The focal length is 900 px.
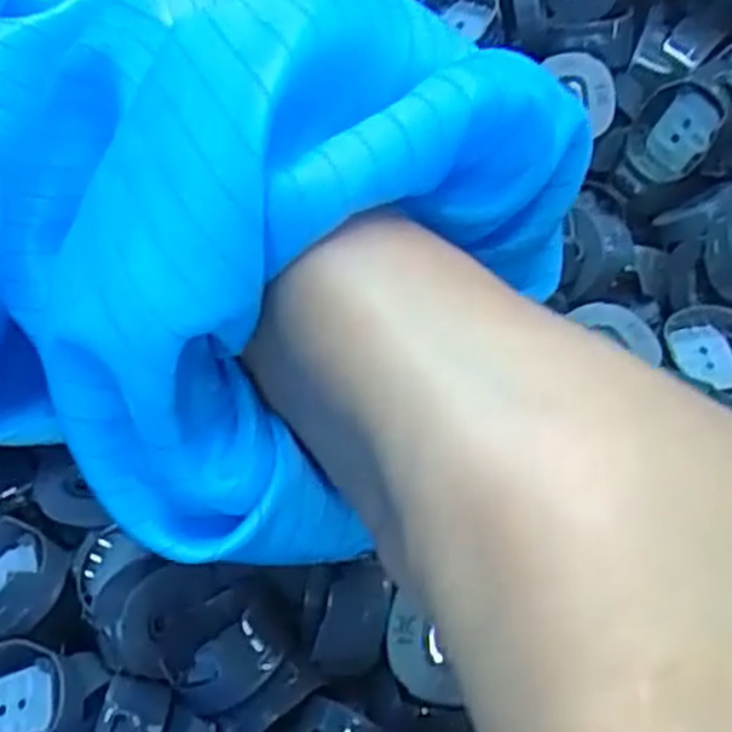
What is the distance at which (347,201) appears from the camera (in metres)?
0.118

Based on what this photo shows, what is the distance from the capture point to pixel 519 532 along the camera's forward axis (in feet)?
0.286

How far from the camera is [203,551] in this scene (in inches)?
5.16

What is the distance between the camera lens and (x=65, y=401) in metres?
0.124

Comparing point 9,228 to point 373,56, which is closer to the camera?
point 373,56

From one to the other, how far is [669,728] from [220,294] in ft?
0.223

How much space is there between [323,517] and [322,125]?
0.062 m

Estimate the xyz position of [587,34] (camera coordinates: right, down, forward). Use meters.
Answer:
(0.064, -0.097, 0.281)

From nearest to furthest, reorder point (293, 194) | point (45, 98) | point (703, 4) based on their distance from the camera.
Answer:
point (293, 194) → point (45, 98) → point (703, 4)

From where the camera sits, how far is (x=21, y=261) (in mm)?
166

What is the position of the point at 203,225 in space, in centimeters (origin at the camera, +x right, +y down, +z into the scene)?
(-2.0, -1.7, 10.9)

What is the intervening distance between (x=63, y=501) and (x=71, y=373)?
10.7cm

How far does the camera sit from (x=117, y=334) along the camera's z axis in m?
0.111

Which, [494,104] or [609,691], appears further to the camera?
[494,104]

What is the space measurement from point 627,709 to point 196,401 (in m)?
0.080

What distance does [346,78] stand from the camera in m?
0.123

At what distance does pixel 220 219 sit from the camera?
10.9 centimetres

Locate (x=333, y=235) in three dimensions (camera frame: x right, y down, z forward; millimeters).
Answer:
(-5, -17, 120)

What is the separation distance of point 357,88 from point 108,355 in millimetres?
49

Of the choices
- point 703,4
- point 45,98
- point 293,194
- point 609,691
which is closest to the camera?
point 609,691

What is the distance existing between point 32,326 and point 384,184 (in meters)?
0.084

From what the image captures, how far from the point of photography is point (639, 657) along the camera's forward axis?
0.079 metres
